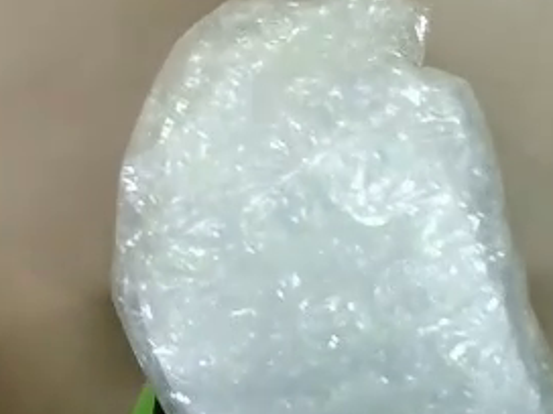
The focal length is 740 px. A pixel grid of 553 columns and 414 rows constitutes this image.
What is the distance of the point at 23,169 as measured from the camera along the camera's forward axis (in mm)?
178

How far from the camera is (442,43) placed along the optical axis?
0.16m

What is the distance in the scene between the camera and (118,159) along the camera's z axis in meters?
0.17

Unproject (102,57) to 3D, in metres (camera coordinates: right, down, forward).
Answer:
(-0.041, -0.035, 0.167)

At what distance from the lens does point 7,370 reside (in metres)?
0.20

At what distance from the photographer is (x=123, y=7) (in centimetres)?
16.3

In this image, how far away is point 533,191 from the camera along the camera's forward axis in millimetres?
166

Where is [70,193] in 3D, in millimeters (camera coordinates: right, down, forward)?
(-51, -3, 178)

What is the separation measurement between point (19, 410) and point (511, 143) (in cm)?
15.4

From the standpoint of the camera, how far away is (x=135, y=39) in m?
0.17

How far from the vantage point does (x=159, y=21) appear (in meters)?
0.16

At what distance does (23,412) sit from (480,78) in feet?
0.51

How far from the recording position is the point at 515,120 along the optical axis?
161mm

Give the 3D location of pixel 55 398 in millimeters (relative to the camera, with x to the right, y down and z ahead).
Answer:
(-63, 55, 198)
